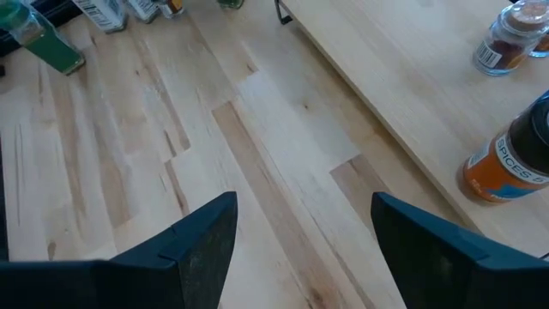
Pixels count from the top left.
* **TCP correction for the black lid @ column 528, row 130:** 0.131 meters right, then 0.014 meters up.
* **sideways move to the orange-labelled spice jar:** 0.139 meters right.
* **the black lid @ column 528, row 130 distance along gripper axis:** 0.056 meters.
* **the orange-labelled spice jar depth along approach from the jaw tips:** 0.071 meters.
